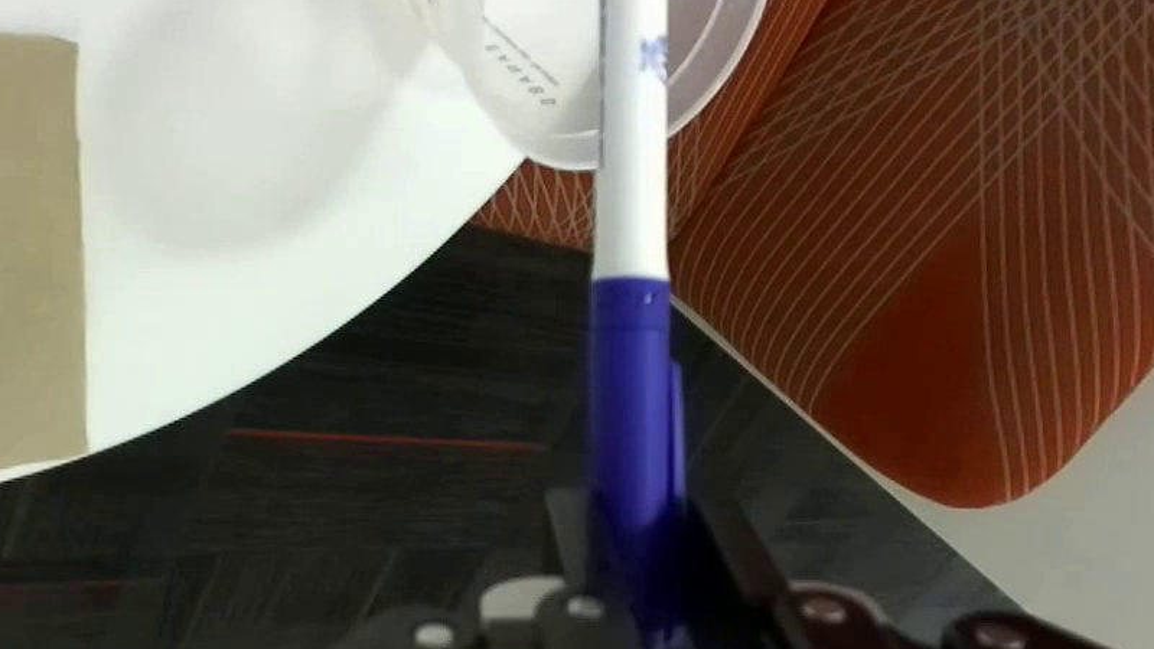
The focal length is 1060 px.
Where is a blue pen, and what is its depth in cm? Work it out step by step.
Location: (633, 427)
Endpoints: (592, 288), (670, 288)
Size in pixels = 670 - 592 = 78 px
True size ~ 1.2 cm
Distance = focal length * true size / size in pixels = 1060 * 1.2 / 78 = 16.3 cm
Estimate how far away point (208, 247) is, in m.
0.380
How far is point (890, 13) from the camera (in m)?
0.781
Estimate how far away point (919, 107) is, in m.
0.772
